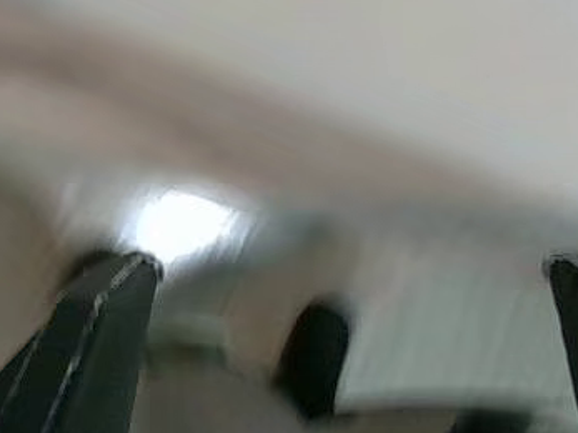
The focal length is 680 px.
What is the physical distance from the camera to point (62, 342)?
0.265ft

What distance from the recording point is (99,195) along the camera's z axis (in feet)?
2.19

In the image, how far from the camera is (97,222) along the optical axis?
672 millimetres

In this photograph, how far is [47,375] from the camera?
0.255ft

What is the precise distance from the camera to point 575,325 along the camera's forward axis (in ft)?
0.35

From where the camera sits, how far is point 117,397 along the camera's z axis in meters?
0.09

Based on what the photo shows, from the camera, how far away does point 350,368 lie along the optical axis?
0.74 meters

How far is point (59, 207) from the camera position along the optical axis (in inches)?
26.14

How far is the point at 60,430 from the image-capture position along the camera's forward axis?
0.243 ft
